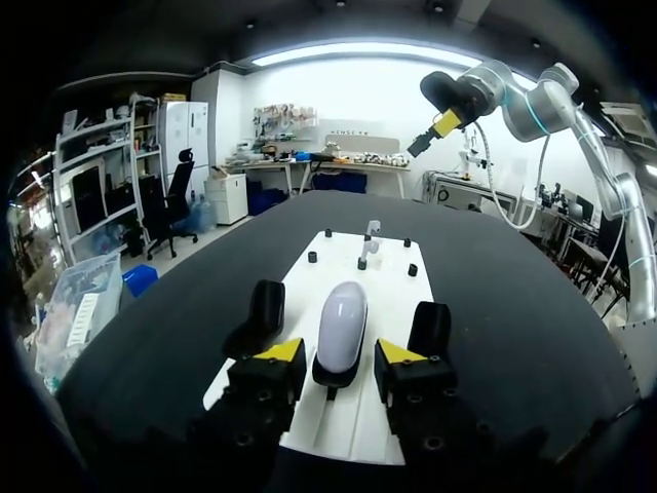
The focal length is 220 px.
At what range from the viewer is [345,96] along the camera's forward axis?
8.185 ft

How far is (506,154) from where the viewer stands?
2.181 metres

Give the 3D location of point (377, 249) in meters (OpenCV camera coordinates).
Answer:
(0.038, -0.011, 0.241)

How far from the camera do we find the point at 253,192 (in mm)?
2814

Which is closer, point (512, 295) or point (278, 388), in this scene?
point (278, 388)

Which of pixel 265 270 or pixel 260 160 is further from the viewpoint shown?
pixel 260 160

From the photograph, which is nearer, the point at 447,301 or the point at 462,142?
the point at 447,301

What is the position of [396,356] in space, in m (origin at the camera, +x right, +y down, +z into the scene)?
(0.024, 0.044, 0.089)

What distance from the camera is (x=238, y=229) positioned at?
37.8cm

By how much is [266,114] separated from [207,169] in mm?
1313

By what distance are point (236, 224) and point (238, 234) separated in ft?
8.338

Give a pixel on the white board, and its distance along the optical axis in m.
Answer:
[395, 282], 0.231 m

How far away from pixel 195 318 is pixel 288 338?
10.5cm

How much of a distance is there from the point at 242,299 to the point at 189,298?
0.070m

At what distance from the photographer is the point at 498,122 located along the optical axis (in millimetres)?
2026

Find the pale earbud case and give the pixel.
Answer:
[341, 327]

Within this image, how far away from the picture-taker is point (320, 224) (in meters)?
0.408

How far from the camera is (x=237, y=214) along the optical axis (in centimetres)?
258.2

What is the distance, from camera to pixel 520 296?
22.1 centimetres
